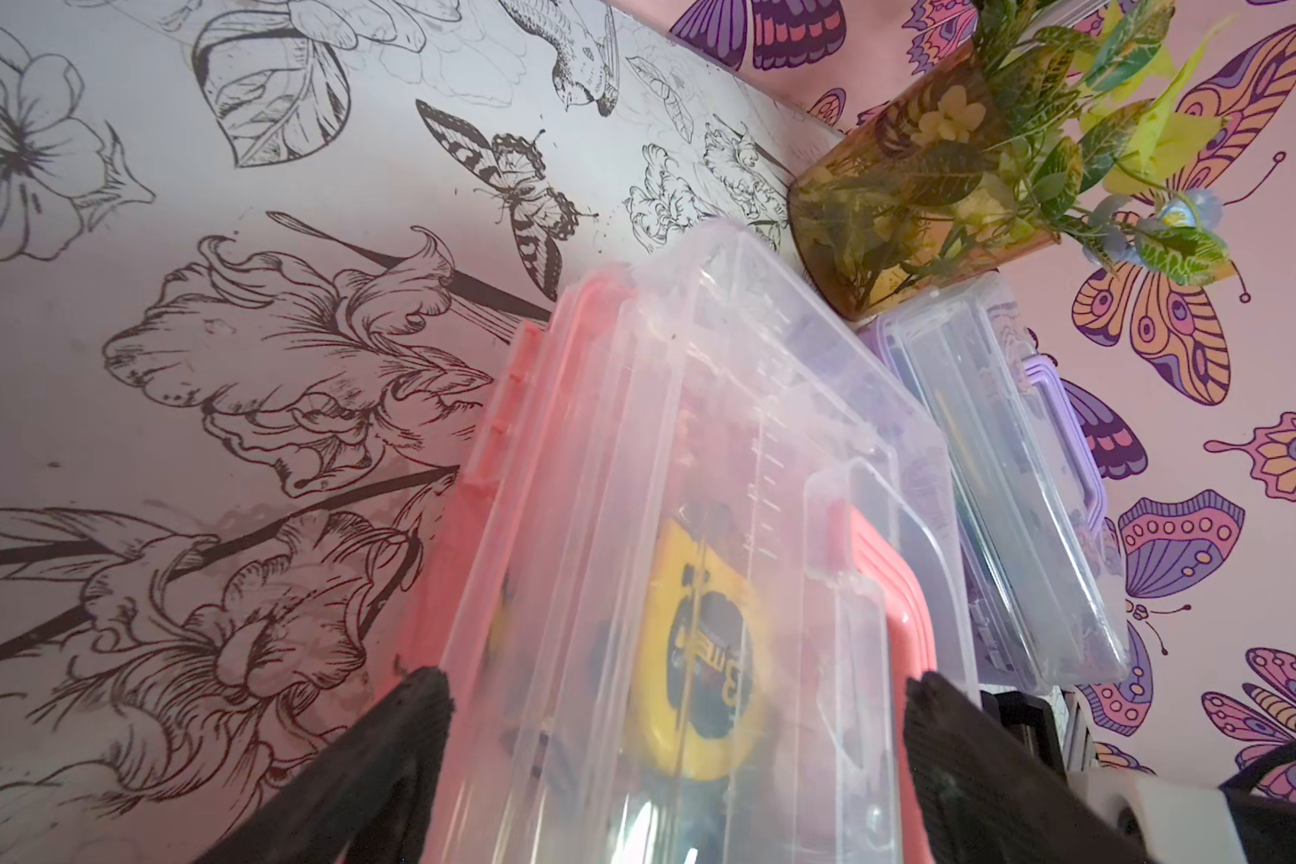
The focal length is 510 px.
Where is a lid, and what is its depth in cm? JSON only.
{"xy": [957, 346], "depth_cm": 33.5}
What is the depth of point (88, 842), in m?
0.11
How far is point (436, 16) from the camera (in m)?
0.25
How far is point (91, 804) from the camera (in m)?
0.12
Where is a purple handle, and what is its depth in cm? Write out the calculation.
Position in the image: (1038, 365)
Edge pixels: (1034, 355), (1103, 517)
Size in pixels = sqrt((1103 - 1034)**2 + (517 - 355)**2) = 176 px
Physical size ~ 12.1 cm
Distance = focal length * physical size / size in pixels = 510 * 12.1 / 176 = 35.1 cm
